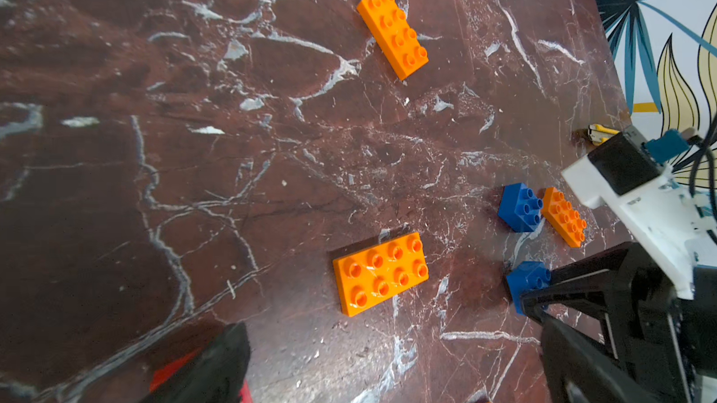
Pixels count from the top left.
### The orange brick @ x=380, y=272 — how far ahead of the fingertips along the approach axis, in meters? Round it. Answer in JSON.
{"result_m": 0.08}

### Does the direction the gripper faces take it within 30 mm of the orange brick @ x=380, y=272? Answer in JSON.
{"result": false}

